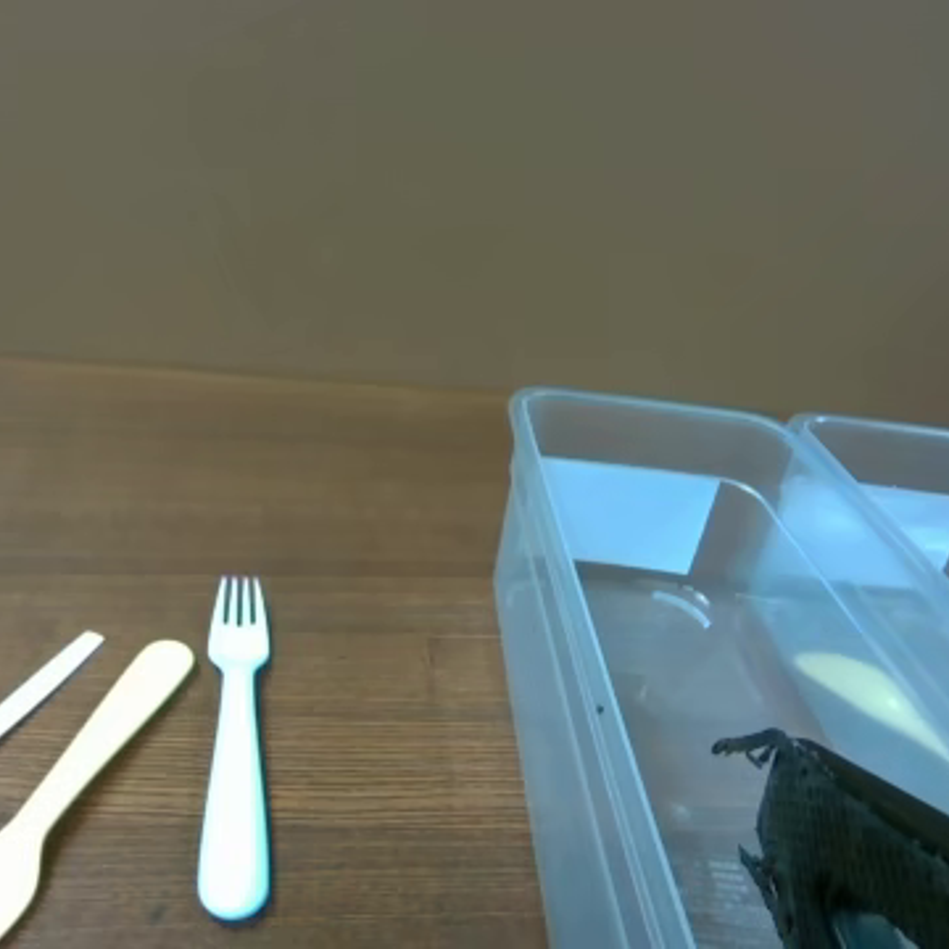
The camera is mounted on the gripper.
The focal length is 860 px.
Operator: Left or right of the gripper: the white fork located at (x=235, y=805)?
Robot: Left.
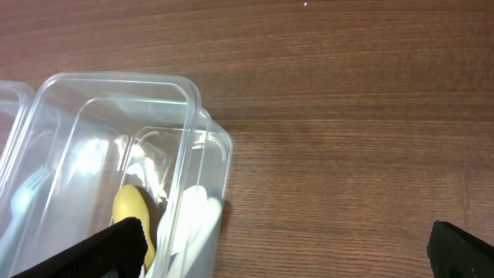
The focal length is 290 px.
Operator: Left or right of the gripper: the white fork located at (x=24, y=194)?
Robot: Left.
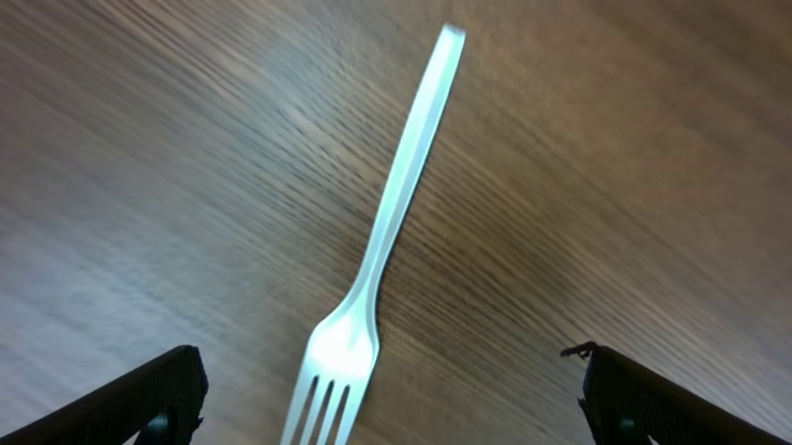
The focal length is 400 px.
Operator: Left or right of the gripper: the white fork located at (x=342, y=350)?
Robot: Left.
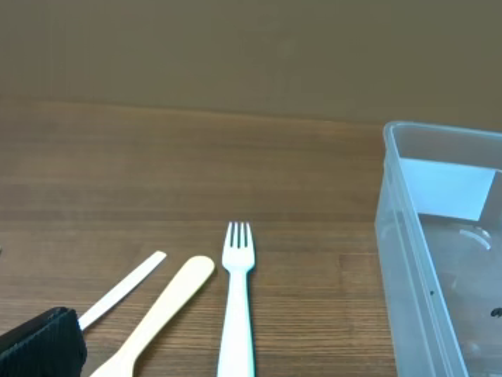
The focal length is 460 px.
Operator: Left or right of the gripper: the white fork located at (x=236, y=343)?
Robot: Left.
